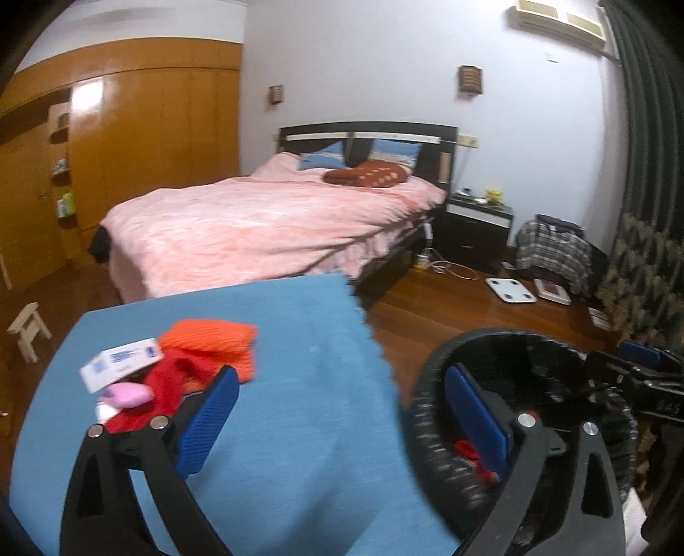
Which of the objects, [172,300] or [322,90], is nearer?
[172,300]

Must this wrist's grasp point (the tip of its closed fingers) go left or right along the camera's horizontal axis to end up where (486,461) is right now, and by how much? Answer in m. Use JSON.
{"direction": "right", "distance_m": 0.047}

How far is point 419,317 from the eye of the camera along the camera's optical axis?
124.7cm

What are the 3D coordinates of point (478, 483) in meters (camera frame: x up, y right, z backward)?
(-0.152, 0.108, -0.145)

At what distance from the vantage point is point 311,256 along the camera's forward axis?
80.4 centimetres

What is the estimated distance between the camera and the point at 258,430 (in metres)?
0.231

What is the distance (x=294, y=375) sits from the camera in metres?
0.301

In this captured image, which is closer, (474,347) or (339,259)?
(474,347)

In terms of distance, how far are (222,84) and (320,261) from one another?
10.843 ft

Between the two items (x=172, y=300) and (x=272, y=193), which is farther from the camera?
(x=272, y=193)

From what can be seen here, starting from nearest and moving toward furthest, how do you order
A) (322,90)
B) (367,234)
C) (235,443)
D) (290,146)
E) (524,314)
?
1. (235,443)
2. (367,234)
3. (524,314)
4. (322,90)
5. (290,146)

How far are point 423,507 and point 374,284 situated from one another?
3.584 feet

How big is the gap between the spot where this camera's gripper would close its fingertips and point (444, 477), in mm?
144

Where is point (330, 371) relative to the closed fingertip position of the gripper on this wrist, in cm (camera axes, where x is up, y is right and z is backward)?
(-6.2, -1.3, -17.8)

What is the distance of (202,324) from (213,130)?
11.188ft

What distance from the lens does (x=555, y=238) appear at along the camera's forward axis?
53.07 inches

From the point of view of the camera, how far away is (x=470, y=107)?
1502 mm

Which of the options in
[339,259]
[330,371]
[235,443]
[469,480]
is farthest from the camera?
[339,259]

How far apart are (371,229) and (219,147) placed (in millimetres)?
2902

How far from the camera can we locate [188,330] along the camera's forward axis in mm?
300

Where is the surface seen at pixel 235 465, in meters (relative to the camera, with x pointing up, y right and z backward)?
(-0.163, -0.100, -0.193)

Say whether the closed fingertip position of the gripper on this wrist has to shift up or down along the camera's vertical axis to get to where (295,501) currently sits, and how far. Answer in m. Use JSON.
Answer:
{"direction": "down", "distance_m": 0.144}

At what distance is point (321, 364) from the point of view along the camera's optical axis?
1.047 ft

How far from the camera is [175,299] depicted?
431mm

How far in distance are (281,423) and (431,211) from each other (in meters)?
1.731

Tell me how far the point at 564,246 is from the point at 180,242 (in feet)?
7.000

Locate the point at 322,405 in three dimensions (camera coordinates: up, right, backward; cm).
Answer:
(-12.3, -2.1, -26.4)
